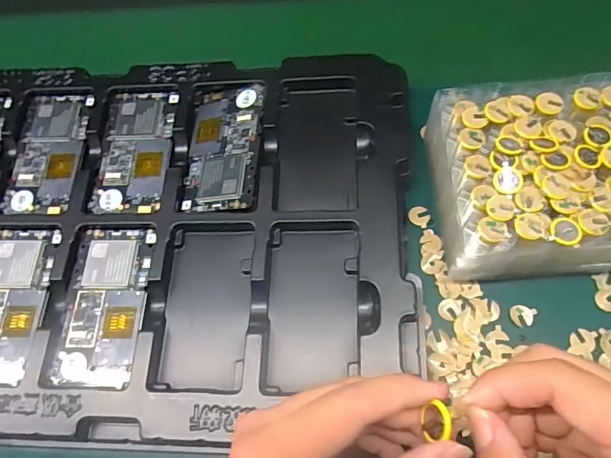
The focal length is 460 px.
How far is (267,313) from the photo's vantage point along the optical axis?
360 millimetres

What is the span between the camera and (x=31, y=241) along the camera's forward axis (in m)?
0.394

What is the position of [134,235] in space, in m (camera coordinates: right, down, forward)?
(-0.143, 0.006, 0.386)

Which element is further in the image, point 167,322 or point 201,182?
point 201,182

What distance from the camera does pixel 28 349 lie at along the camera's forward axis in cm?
35.6

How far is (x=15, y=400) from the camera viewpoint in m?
0.338

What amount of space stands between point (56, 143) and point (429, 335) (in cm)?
37.2

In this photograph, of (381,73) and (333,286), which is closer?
(333,286)

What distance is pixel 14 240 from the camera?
1.297 feet

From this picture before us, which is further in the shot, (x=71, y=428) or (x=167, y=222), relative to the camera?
(x=167, y=222)

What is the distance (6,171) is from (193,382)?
26.7 centimetres

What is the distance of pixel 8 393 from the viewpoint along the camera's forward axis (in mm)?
342

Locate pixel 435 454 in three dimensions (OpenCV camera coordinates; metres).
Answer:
(0.056, 0.098, 0.200)

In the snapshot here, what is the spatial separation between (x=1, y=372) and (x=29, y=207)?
14.2 centimetres

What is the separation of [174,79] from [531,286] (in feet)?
1.194

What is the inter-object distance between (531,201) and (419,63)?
0.959 m

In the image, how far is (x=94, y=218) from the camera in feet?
1.305

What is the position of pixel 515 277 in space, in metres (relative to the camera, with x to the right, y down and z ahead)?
(0.167, 0.039, 0.365)

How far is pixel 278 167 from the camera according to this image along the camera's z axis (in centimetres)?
40.6

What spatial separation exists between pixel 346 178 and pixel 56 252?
0.251m

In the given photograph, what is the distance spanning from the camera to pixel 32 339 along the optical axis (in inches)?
14.10
